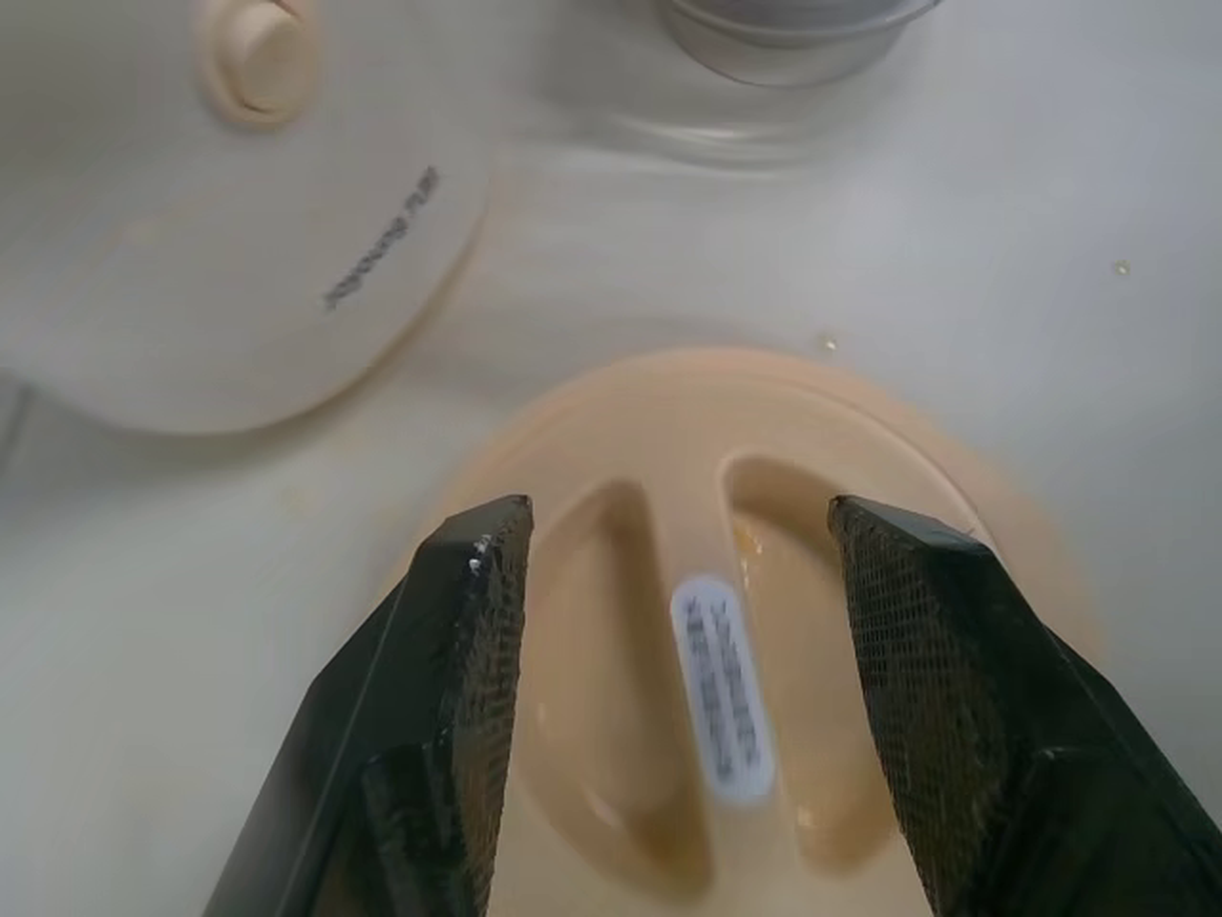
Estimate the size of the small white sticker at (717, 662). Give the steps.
Physical size ≈ 3.9 cm
Endpoints: (700, 577), (747, 805)
Size in pixels = √((747 − 700)² + (805 − 577)²) = 233 px
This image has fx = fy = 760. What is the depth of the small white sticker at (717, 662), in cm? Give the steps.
Distance = focal length × physical size ÷ size in pixels = 760 × 3.9 ÷ 233 = 12.7 cm
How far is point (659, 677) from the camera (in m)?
0.136
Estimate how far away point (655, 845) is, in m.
0.127
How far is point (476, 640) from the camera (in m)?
0.070
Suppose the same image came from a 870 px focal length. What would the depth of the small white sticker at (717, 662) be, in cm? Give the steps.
Distance = focal length × physical size ÷ size in pixels = 870 × 3.9 ÷ 233 = 14.6 cm
